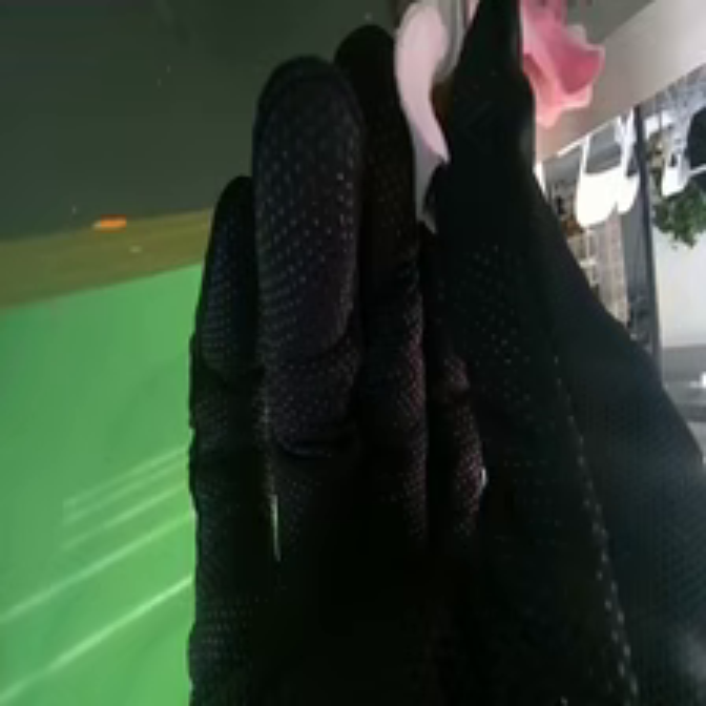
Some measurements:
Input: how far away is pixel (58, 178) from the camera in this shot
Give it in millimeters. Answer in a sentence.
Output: In camera coordinates, pixel (58, 178) has a depth of 177 millimeters.
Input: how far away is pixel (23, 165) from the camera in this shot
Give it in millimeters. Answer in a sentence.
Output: In camera coordinates, pixel (23, 165) has a depth of 161 millimeters.
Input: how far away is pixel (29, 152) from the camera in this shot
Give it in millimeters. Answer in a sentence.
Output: In camera coordinates, pixel (29, 152) has a depth of 158 millimeters.
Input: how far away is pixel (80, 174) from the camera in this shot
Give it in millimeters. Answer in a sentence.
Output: In camera coordinates, pixel (80, 174) has a depth of 181 millimeters.
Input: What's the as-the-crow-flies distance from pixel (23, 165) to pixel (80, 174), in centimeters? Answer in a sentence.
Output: The direct distance between pixel (23, 165) and pixel (80, 174) works out to 2.3 centimeters.
